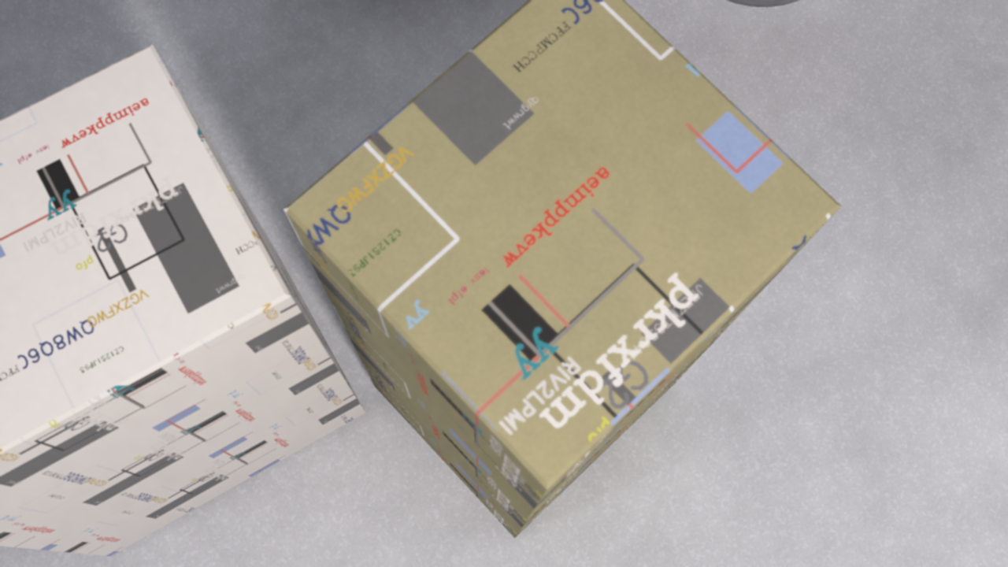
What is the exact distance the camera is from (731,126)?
220mm

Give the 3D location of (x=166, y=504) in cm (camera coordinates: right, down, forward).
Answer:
(-10.2, 6.7, 36.0)

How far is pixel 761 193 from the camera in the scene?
217mm

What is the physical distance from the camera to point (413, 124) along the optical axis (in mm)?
219

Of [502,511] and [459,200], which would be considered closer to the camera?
[459,200]

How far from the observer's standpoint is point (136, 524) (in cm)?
36.2

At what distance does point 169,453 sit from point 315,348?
0.168 ft

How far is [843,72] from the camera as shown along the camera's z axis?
1.427ft

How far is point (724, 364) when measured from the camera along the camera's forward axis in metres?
0.41

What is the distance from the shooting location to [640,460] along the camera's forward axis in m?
0.40

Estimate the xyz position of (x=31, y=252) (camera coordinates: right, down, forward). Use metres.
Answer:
(-0.096, -0.006, 0.242)

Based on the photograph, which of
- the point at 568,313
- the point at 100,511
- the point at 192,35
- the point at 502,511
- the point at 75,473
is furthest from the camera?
the point at 192,35

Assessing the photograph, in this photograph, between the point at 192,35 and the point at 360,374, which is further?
the point at 192,35

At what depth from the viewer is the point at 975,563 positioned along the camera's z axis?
1.284ft

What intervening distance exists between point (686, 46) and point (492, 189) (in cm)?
24.1

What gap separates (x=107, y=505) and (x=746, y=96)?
25.9cm

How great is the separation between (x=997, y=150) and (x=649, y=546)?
19.1cm
